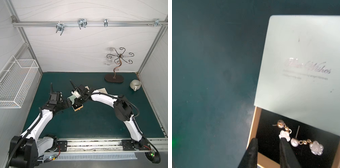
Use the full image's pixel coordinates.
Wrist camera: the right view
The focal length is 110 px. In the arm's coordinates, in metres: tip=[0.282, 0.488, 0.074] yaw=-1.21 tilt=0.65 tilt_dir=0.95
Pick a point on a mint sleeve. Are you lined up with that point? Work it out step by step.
Mint sleeve: pixel (316, 69)
Spot straight below the gripper: (278, 130)
Gap right in the image ≈ 0.040 m
Gap up in the image ≈ 0.062 m
Image right, in the arm's axes = (cos(yaw), sin(yaw)) = (cos(-1.21), sin(-1.21)) = (0.353, -0.936)
Image up, in the arm's axes = (-sin(yaw), cos(yaw)) = (0.936, 0.353)
Move = gap right × image right + gap up × image up = 0.040 × (0.353, -0.936) + 0.062 × (0.936, 0.353) = (0.072, -0.016) m
Target = tip + move = (0.282, 0.488) + (0.072, -0.016) = (0.354, 0.472) m
Distance to move = √(0.072² + (-0.016)²) = 0.074 m
Lined up (within 0.02 m)? 0.074 ≥ 0.02, so no
